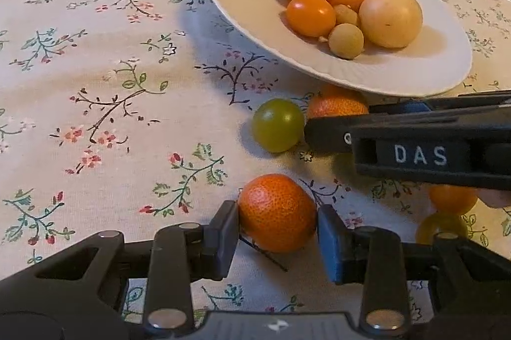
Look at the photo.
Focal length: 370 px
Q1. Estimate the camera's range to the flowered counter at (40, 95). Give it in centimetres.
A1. Estimated at 19.0 cm.

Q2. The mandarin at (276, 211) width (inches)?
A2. 1.4 in or so.

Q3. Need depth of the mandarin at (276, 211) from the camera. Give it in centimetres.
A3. Around 14.6 cm.

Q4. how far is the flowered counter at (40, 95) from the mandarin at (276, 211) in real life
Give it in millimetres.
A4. Estimated: 158 mm.

